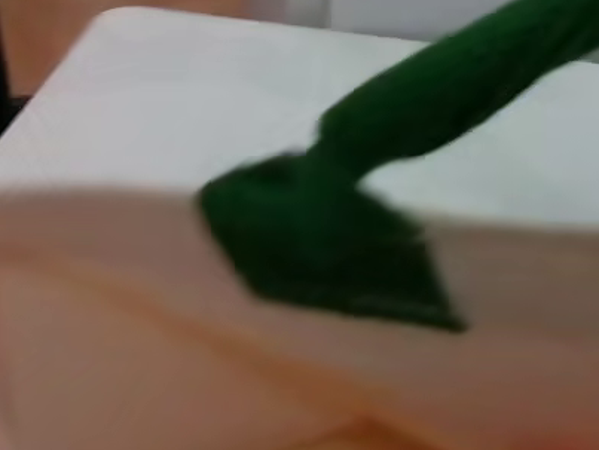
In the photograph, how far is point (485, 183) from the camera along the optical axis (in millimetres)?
498

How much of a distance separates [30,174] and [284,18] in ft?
0.911

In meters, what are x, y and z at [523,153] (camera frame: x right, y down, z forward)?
(0.134, -0.043, 0.529)

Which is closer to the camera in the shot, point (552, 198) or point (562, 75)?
point (552, 198)

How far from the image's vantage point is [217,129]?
0.526 m

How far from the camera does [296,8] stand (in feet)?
2.211

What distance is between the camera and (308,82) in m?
0.582

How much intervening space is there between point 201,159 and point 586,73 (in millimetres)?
297

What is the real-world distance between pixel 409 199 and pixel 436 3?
236 millimetres

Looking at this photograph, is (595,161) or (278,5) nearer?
(595,161)

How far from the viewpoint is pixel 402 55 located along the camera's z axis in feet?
2.056

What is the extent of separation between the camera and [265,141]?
0.519 m

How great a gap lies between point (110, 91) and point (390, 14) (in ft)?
0.740

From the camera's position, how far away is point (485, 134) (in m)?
0.544

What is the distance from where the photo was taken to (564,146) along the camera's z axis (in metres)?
0.539

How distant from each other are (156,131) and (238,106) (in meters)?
0.057

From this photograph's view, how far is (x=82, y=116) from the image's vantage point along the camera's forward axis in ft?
1.725

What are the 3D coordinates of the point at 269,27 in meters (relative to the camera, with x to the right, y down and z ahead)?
(-0.022, -0.143, 0.648)

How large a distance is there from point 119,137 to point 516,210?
223 mm

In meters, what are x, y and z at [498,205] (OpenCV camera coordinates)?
(0.108, -0.010, 0.480)
